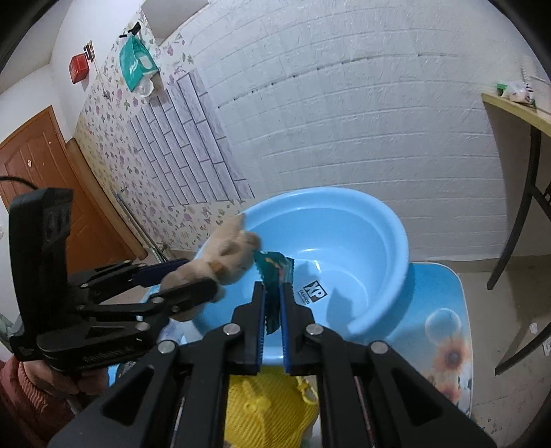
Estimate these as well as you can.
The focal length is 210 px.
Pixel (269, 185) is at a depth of 0.80 m.
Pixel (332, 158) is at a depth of 0.63 m.
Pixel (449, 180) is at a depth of 0.48 m.
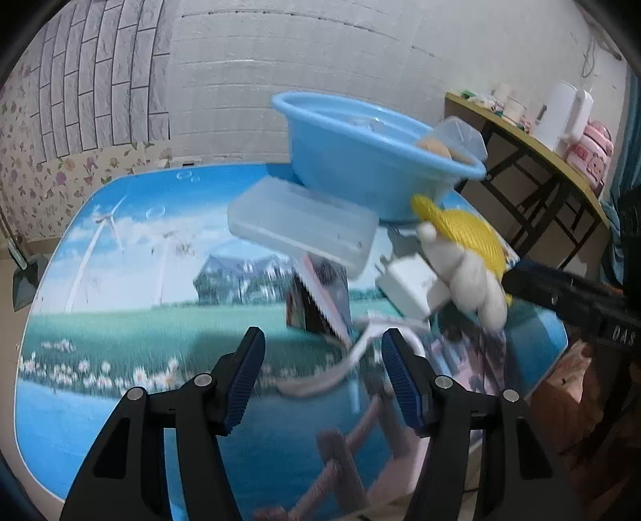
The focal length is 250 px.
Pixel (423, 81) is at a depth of 0.59 m.
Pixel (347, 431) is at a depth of 0.11 m.
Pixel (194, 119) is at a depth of 0.56 m.
